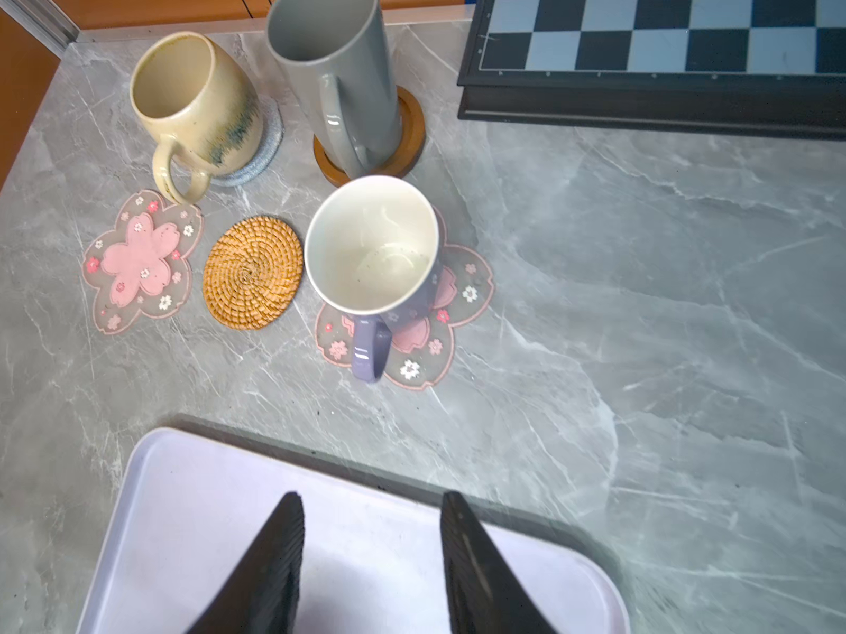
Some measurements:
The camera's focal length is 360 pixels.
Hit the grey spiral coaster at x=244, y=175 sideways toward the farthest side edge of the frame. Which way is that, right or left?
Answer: right
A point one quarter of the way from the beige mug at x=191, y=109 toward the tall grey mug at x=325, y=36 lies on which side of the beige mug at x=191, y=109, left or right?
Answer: right
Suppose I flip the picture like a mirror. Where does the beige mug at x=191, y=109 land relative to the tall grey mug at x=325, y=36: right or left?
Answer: right
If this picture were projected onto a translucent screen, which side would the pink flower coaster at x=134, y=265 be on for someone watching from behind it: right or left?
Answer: right
